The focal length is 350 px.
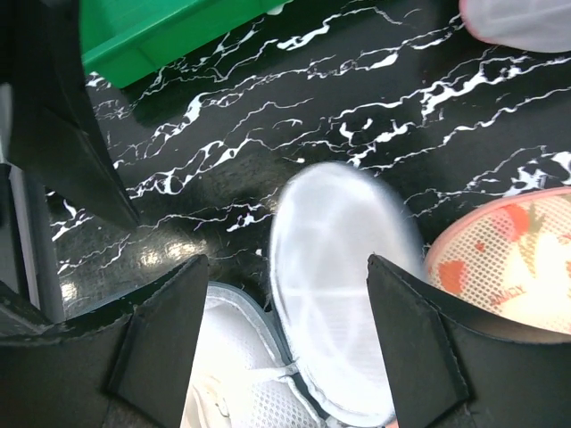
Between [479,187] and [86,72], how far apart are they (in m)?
0.358

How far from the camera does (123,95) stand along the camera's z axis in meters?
0.362

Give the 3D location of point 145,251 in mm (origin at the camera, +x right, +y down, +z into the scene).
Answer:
(-133, 32, 324)

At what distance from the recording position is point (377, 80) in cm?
31.9

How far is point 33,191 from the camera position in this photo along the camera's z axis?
360mm

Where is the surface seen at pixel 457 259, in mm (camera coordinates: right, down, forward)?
(117, 29, 241)

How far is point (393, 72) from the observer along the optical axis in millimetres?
318

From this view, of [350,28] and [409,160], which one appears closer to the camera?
[409,160]

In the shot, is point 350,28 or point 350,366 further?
point 350,28

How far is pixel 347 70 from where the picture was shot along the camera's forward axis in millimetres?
325

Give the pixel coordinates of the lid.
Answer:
[339, 285]

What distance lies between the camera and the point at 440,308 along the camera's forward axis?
8.7cm

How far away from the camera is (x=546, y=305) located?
22.4 cm

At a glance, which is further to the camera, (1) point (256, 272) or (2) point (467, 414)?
(1) point (256, 272)

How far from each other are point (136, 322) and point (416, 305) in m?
0.070

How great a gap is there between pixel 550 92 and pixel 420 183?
0.133 m

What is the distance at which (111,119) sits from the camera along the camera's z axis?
1.177ft

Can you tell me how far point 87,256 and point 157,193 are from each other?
90 mm
